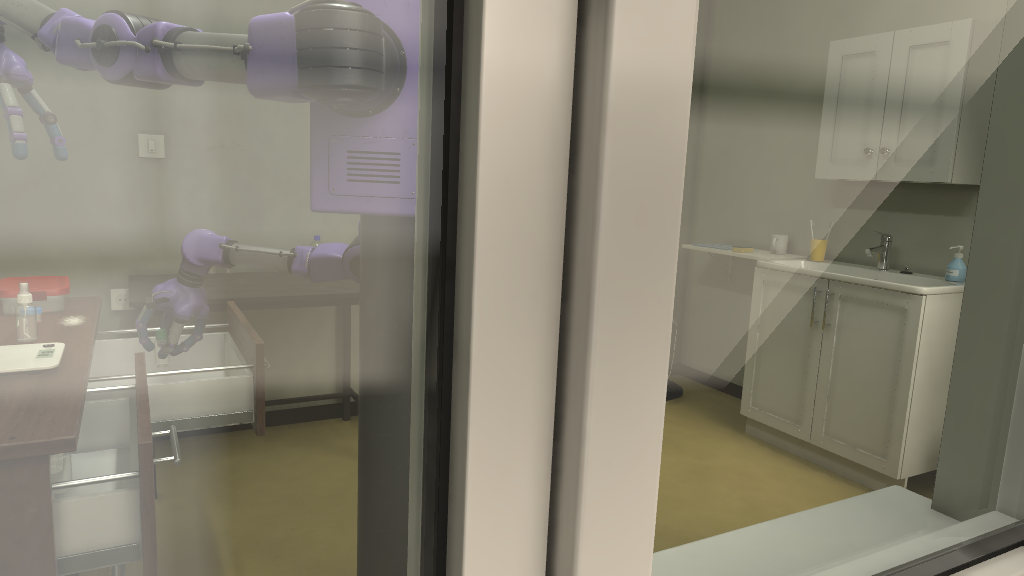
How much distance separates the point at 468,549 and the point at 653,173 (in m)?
0.194

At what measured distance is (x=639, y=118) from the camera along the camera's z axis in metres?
0.308

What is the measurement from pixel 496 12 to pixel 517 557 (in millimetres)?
252

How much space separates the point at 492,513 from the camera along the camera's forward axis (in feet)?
1.081

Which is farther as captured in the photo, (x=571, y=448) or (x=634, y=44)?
(x=571, y=448)

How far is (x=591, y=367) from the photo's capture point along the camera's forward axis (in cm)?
31.9

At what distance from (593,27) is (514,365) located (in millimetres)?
154

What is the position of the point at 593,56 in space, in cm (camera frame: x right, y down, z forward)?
(3.6, -10.1, 30.5)

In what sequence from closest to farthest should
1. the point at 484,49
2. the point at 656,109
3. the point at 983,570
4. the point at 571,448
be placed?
the point at 484,49 → the point at 656,109 → the point at 571,448 → the point at 983,570

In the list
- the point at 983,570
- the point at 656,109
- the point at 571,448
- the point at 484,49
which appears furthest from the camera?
the point at 983,570

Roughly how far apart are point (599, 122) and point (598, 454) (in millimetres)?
153

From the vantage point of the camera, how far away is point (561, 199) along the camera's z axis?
319 mm

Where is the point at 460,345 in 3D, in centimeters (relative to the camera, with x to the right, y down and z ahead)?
(-2.4, 2.6, 31.9)

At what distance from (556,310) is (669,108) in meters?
0.105

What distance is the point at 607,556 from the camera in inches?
13.47

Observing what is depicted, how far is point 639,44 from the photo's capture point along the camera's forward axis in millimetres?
302

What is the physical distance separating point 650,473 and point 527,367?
0.085m

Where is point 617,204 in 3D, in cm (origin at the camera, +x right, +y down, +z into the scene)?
(4.7, -3.7, 31.0)

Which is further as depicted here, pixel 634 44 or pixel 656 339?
pixel 656 339

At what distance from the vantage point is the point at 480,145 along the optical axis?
0.972 feet

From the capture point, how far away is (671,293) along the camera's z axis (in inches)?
13.15

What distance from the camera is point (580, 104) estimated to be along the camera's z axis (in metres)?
0.315
